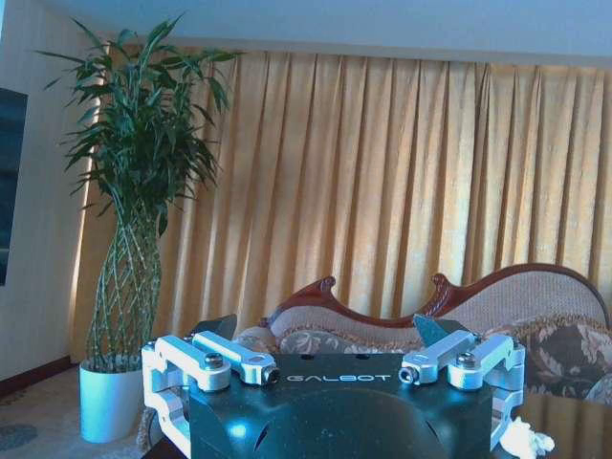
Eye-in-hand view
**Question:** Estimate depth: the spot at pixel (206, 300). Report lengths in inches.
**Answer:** 101.4

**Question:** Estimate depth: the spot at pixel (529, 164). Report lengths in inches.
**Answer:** 95.4

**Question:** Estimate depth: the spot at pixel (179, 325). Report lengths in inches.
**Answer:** 101.4

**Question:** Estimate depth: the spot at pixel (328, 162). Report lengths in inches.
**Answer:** 100.2

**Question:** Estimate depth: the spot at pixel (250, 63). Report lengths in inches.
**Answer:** 103.5

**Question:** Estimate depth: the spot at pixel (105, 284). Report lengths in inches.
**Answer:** 74.1

